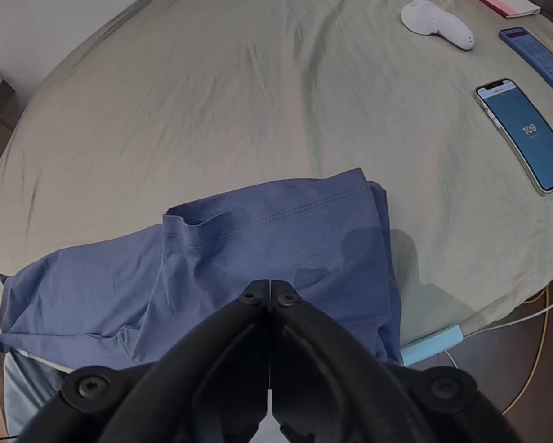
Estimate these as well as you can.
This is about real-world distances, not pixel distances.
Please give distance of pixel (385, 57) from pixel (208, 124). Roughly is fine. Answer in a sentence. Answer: I'd say 261 mm.
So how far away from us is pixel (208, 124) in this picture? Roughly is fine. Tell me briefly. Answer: Approximately 318 mm.
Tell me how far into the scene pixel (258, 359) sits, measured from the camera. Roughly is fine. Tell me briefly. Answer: Somewhere near 89 mm.
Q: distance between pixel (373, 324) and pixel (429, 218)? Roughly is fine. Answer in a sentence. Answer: That's roughly 107 mm.
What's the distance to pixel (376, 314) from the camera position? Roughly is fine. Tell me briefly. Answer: 160 mm, roughly.
